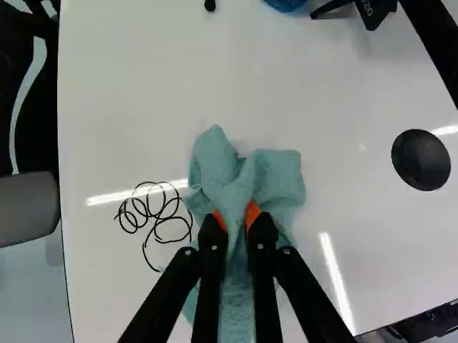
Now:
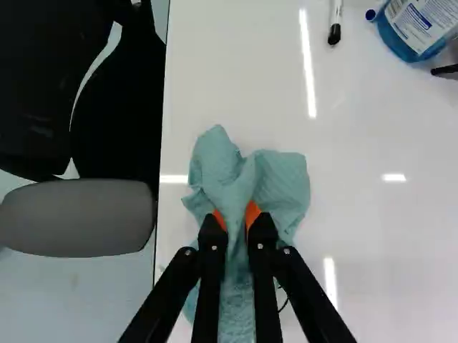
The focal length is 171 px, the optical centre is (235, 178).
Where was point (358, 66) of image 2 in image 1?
[238, 26]
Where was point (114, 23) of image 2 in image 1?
[35, 38]
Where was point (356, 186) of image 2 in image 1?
[244, 135]
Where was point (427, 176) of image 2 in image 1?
[313, 114]
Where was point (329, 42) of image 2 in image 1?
[207, 8]
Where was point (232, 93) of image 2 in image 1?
[120, 74]
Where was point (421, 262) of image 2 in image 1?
[315, 193]
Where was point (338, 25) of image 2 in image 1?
out of view
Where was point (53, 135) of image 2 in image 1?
out of view
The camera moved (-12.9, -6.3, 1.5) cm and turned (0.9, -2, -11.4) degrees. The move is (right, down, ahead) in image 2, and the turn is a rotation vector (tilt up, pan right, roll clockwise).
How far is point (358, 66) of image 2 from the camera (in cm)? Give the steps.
In image 1: (238, 26)
Lens distortion: small
With the camera's turn undone = (238, 26) rotated by (-0.9, 2, 11.4) degrees = (273, 34)
Parallax in x = 273 − 358 = -85 px
Pixels from centre = 273 − 235 = 38 px
Depth = (focal length × move right − pixels from centre × move ahead) ÷ parallax = (171 × (-12.9) − 38 × 1.5) ÷ (-85) = (-2205.9 − 57) ÷ (-85) = -2262.9 ÷ (-85) = 26.6 cm
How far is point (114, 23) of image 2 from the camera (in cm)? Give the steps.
In image 1: (35, 38)
Lens distortion: too large to triangulate
Depth by eye ≈ 46.9 cm
